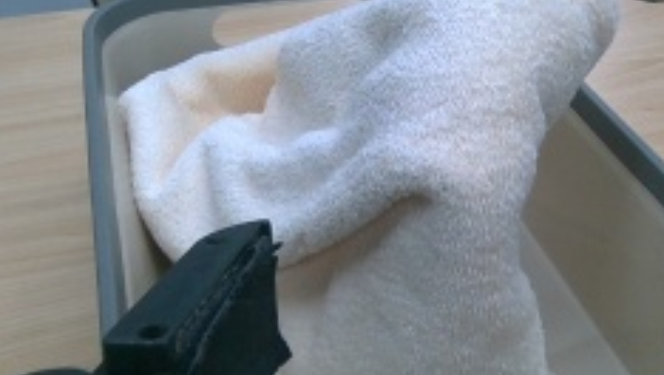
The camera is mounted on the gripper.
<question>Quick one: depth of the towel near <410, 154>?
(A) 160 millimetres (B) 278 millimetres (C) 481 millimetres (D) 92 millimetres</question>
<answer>A</answer>
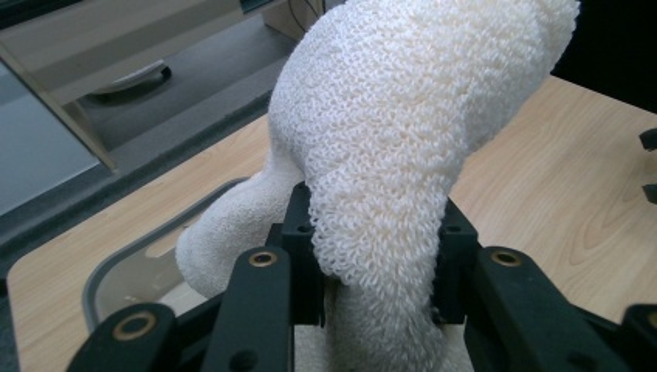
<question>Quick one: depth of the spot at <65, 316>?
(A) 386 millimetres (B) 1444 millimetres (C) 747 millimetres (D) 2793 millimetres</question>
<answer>A</answer>
